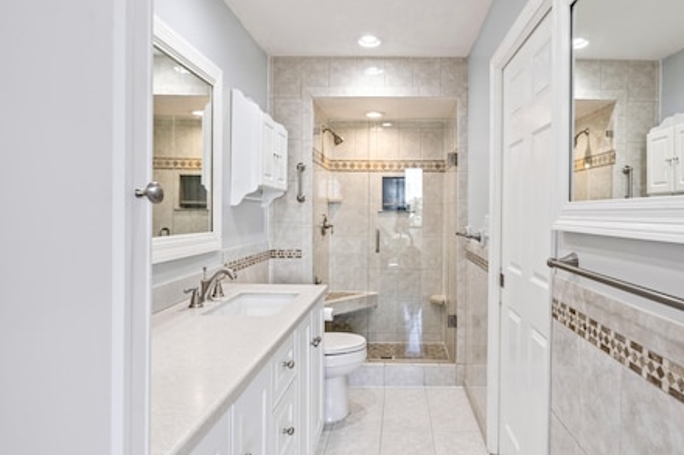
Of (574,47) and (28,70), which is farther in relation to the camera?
(574,47)

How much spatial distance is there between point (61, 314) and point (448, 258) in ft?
10.7

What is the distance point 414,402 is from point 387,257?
1.56 meters

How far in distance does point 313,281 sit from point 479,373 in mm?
1326

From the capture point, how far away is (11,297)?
1.57ft

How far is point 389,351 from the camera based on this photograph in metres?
3.67

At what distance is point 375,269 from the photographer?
4122 millimetres

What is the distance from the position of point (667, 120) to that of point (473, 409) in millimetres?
2430

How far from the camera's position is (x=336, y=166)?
4.12 meters

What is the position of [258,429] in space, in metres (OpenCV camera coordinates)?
(-0.23, 0.60, 1.31)

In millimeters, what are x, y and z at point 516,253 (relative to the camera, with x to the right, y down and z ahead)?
(820, 121, 1791)

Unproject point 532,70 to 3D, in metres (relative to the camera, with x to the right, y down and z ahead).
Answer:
(0.79, -0.65, 1.54)

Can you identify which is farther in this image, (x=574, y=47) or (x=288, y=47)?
(x=288, y=47)

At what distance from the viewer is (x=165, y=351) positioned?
4.41 ft

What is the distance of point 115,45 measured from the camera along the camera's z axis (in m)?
0.60

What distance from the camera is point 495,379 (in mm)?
2127

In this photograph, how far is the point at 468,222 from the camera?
2800 millimetres

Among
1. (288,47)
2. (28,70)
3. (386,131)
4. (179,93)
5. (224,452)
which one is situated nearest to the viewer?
(28,70)

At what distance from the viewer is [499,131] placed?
81.6 inches

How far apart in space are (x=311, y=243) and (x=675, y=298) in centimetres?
259

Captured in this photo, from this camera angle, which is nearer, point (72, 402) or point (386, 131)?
point (72, 402)

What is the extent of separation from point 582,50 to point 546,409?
1.16m

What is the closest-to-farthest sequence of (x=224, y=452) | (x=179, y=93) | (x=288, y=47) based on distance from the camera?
(x=224, y=452), (x=179, y=93), (x=288, y=47)
